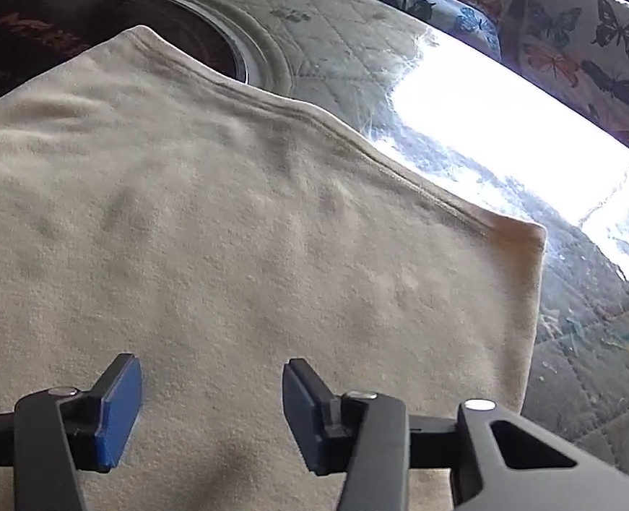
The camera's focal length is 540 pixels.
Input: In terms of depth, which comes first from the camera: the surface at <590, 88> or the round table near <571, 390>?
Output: The round table near <571, 390>.
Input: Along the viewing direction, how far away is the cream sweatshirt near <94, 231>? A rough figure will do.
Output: About 20 cm.
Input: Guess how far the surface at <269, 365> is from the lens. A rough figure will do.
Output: About 19 cm.
